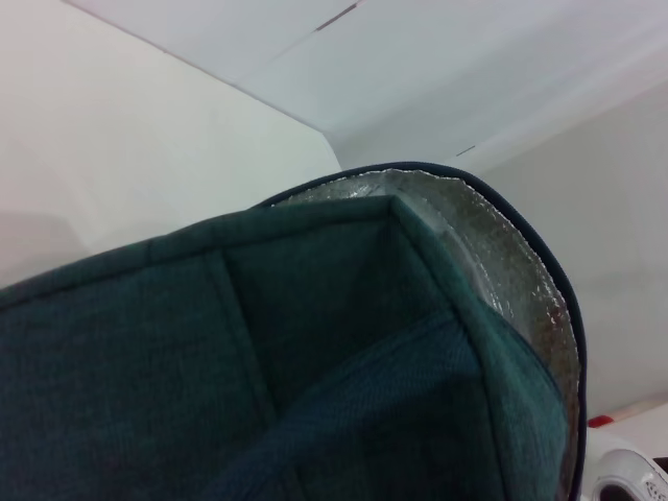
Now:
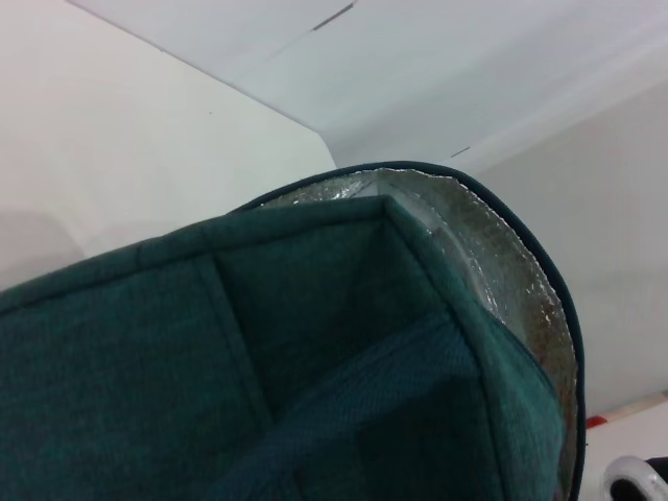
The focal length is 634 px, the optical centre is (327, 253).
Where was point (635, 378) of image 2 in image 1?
[640, 378]
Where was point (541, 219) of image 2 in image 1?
[545, 219]
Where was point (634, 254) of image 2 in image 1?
[639, 253]
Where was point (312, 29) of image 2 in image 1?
[315, 30]
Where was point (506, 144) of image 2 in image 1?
[510, 144]
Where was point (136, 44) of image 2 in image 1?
[140, 45]
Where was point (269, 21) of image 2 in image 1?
[273, 21]
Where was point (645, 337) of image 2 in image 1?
[650, 337]
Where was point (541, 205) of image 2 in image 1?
[545, 204]
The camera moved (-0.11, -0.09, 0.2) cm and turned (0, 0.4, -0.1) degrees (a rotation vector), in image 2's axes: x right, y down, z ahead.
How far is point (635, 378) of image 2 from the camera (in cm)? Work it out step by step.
In image 1: (640, 378)
Lens distortion: small
Corrected for the turn = (640, 378) rotated by (0, -0.4, 0.1) degrees = (634, 378)
Disparity in x = 634 - 635 = -1 px, too small to triangulate
Depth ~ 128.8 cm
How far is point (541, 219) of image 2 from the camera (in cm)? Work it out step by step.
In image 1: (545, 219)
Lens distortion: small
Corrected for the turn = (545, 219) rotated by (0, -0.4, 0.1) degrees = (540, 219)
Disparity in x = 540 - 541 = -1 px, too small to triangulate
Depth ~ 128.9 cm
